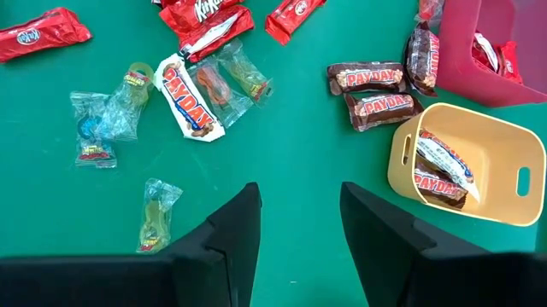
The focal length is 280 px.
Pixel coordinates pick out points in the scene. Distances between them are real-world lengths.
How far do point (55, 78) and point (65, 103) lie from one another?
2.7cm

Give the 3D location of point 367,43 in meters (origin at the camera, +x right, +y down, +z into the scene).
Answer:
(0.119, -0.137, 0.342)

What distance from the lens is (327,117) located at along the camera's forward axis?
321mm

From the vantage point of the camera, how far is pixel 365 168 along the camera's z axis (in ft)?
1.055

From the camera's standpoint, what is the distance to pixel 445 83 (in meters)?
0.339

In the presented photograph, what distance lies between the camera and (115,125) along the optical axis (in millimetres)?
265

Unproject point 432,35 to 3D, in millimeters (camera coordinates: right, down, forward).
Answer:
(196, -144, 335)

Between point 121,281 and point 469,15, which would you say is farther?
point 469,15

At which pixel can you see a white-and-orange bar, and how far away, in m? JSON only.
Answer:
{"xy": [189, 107], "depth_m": 0.268}

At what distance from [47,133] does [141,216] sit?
12.1cm

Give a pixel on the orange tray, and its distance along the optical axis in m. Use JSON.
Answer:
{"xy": [504, 146], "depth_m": 0.325}

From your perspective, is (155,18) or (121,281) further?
(155,18)

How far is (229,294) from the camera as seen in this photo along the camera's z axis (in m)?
0.061

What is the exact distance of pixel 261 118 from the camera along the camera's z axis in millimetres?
306

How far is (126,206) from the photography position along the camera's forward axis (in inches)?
10.66

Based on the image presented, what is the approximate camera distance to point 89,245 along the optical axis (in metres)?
0.261

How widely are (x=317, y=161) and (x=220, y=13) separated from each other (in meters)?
0.195

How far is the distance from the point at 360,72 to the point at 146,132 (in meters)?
0.240

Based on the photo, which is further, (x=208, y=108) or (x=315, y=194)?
(x=315, y=194)
